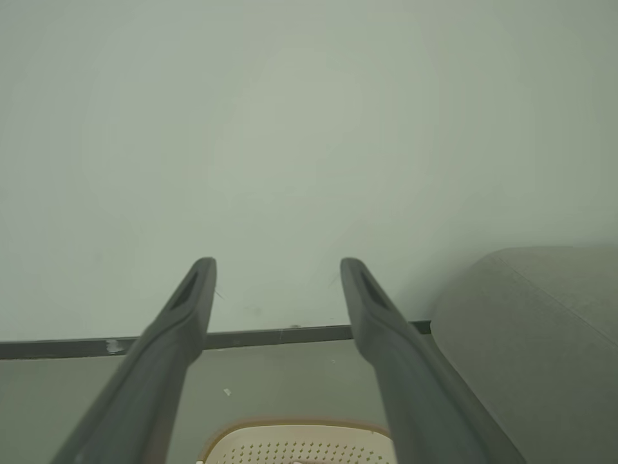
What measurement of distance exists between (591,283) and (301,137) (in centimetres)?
48.6

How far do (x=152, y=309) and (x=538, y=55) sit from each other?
0.798m

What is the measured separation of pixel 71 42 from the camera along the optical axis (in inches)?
13.43

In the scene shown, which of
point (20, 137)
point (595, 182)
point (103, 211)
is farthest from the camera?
point (595, 182)

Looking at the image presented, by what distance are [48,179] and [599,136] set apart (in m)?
0.968

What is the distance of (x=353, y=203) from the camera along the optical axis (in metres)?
0.568

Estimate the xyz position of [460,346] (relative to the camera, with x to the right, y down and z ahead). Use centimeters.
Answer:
(27.7, 20.9, 59.2)

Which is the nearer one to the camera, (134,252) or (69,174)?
(69,174)

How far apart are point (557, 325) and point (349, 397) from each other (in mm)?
369

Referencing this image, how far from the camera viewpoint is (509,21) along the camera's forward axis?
46.3cm

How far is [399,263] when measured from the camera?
67.6cm

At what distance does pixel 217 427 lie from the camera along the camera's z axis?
51.3 cm

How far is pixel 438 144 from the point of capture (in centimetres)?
54.6

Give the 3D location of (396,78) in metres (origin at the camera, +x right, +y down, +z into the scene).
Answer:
(0.132, -0.230, 0.471)

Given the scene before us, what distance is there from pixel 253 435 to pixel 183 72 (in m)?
0.480

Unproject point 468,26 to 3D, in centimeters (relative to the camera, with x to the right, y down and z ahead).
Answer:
(23.5, -30.0, 45.4)

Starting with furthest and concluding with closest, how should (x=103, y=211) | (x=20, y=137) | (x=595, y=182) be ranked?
(x=595, y=182), (x=103, y=211), (x=20, y=137)

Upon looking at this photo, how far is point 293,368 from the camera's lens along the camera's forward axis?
65.3cm

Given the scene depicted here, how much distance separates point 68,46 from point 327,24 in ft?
1.081

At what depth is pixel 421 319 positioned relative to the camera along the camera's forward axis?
2.617ft

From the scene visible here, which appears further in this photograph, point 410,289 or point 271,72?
point 410,289

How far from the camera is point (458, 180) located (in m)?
0.597

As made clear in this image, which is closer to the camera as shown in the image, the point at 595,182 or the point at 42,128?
the point at 42,128
